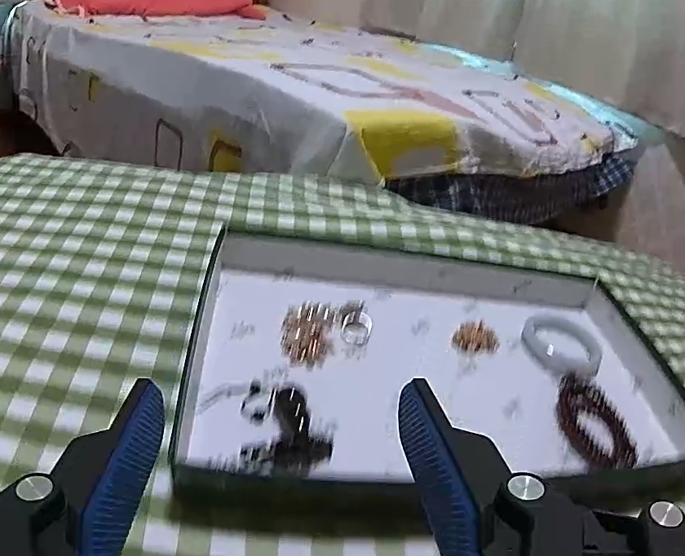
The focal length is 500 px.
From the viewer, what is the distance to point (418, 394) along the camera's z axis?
0.107 meters

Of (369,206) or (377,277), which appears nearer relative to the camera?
(377,277)

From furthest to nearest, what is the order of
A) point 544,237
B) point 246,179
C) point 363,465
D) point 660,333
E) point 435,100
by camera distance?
point 435,100 → point 544,237 → point 246,179 → point 660,333 → point 363,465

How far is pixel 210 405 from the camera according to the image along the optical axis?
0.833 feet

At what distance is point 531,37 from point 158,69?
1446mm

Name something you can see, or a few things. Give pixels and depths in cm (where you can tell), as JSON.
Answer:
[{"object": "shallow tray", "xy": [658, 369], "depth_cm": 32.4}, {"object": "dark red bead bracelet", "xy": [596, 421]}, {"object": "black cord necklace", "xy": [282, 415]}, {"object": "pale bangle", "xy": [562, 344]}, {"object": "ring", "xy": [355, 328]}]

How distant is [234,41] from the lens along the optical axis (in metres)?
1.126

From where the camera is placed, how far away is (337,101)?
645mm

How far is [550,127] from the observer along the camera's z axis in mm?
1199

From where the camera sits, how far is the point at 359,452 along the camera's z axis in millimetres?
249

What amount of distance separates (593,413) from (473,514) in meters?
0.282

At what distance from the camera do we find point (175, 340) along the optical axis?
29.5 cm

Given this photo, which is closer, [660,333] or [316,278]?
[316,278]

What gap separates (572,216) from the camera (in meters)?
1.803

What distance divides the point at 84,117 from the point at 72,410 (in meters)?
1.127

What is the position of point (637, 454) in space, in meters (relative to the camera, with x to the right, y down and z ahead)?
(0.196, 0.115, 0.275)

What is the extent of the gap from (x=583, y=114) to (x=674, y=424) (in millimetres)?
1461

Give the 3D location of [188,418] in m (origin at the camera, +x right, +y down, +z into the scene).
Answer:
(-0.072, 0.068, 0.227)
